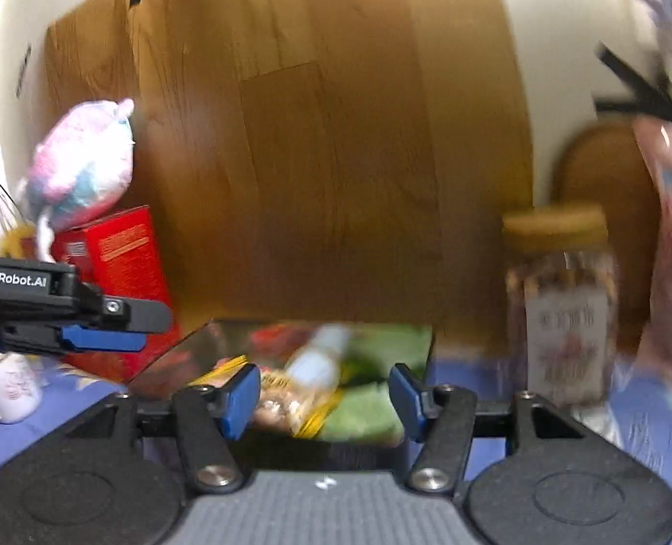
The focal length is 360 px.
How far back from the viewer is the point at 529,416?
0.073 metres

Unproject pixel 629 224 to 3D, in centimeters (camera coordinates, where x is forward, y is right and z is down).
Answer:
(21.1, 22.7, -4.0)

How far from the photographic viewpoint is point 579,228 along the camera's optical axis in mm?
192

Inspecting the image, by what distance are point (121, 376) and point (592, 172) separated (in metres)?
0.509

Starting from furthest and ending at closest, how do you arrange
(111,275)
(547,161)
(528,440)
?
(111,275)
(547,161)
(528,440)

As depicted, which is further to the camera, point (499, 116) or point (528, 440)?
point (499, 116)

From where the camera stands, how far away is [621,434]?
0.599ft

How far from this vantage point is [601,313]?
0.579 feet

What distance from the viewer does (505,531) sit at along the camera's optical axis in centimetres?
4.0

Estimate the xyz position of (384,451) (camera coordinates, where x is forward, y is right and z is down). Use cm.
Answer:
(15.0, 2.3, 8.1)

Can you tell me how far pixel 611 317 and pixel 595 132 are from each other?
14.1 cm

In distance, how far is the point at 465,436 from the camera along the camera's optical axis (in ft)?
0.228

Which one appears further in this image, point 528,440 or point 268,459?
point 268,459

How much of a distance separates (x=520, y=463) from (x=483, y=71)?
26.9 cm

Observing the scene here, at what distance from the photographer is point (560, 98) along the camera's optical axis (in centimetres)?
21.5

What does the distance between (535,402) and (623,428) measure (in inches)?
8.22

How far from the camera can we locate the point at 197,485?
5.3cm

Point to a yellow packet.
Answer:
(304, 401)
